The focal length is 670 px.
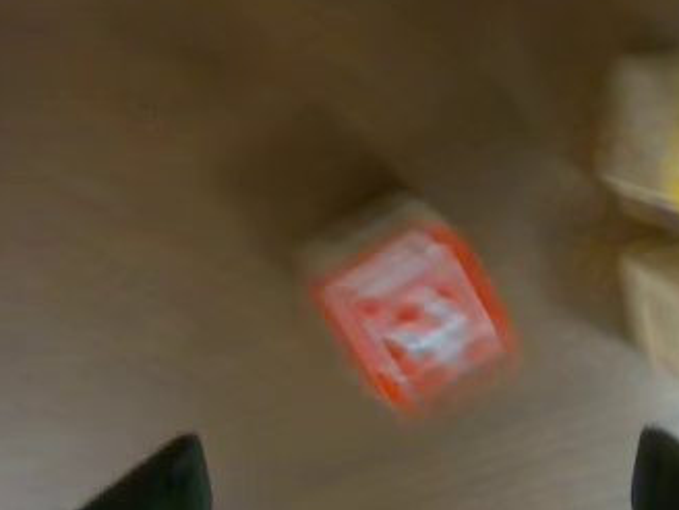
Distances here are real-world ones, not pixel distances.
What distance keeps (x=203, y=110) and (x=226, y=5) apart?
2.3cm

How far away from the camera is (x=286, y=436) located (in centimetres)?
17.3

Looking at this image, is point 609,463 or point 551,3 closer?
point 551,3

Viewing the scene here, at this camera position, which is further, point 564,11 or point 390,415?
point 390,415

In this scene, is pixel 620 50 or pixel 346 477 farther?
pixel 346 477

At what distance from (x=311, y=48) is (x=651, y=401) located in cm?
12.9

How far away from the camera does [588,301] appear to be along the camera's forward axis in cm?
16.9

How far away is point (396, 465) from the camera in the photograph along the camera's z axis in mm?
177

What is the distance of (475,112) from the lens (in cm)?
15.5

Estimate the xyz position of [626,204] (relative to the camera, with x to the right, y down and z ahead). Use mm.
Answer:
(73, -13, 163)

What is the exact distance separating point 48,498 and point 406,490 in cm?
8.7

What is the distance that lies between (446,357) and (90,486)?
95mm

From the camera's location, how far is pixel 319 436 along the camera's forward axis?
6.82 inches

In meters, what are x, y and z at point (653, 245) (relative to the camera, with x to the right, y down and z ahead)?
(0.080, -0.002, 0.162)

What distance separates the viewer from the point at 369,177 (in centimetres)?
15.8

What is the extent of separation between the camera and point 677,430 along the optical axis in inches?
7.08

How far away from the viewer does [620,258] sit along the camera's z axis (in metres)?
0.17

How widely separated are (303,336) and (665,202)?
0.315 feet

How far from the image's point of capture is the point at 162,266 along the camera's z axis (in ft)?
0.53

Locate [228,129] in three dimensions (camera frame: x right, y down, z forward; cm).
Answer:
(-2.4, -2.8, 15.3)

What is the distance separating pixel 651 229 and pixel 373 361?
83 mm
